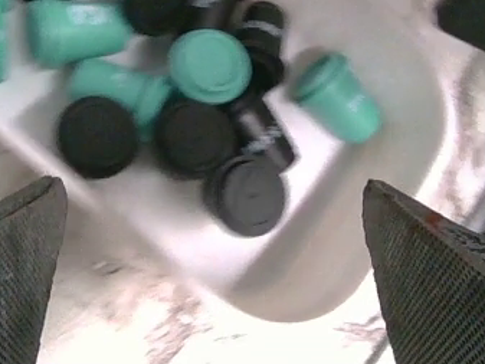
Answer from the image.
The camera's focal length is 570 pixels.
Query: If a marble started at the teal capsule seen end-on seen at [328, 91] and rolled straight toward the left edge of the photo, would it cross the photo's centre line?
Result: yes
Query: Scanning this image right to left, as in Arabic, would you reach the teal capsule seen end-on after or before the centre?
Result: before
